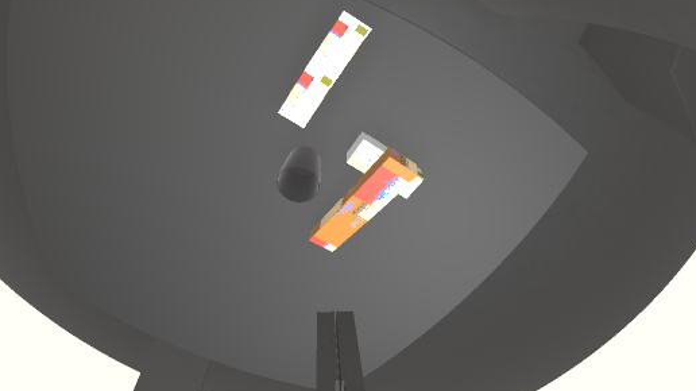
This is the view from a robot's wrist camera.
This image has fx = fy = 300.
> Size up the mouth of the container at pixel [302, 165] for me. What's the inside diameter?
5.2 cm.
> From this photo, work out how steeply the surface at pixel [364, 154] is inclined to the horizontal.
1 deg.
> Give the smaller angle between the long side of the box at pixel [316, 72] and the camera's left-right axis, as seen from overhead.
55 deg.
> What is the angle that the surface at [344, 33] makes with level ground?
0 deg.
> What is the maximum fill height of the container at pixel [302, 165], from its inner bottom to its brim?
6.3 cm.
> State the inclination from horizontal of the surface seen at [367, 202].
11 deg.
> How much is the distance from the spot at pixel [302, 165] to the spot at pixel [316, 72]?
11.4 cm.
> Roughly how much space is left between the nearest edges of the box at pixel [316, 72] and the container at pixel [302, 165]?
4.5 cm.
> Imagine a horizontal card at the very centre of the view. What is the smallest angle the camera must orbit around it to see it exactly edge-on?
57 deg.
